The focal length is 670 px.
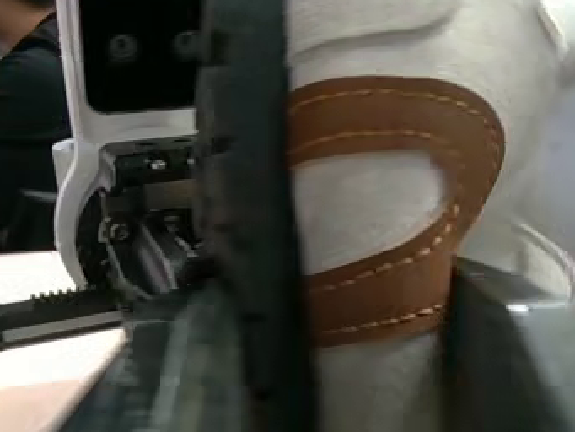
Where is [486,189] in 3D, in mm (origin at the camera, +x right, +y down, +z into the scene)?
(26, -4, 89)

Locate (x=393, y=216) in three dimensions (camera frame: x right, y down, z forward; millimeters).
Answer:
(14, 0, 86)

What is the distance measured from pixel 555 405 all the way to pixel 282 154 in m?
0.043

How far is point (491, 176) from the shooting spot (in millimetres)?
89

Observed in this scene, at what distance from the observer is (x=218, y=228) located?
0.282 ft

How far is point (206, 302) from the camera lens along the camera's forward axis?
3.18 inches

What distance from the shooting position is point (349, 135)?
8.6 cm

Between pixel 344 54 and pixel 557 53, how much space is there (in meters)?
0.028

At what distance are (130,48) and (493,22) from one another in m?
0.105

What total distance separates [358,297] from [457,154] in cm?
2.3

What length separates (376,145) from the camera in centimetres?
8.7

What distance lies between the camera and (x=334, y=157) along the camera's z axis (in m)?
0.086

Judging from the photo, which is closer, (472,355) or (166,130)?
(472,355)

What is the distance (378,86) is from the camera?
87 mm

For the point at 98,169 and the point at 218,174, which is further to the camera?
the point at 98,169

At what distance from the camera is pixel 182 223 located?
18.2 centimetres

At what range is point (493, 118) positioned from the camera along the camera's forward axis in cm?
8.8

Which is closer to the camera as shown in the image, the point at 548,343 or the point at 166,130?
the point at 548,343

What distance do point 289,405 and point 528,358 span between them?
33 millimetres

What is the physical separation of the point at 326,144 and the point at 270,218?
0.039 feet

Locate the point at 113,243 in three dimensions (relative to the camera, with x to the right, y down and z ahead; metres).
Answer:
(-0.047, 0.007, 0.182)
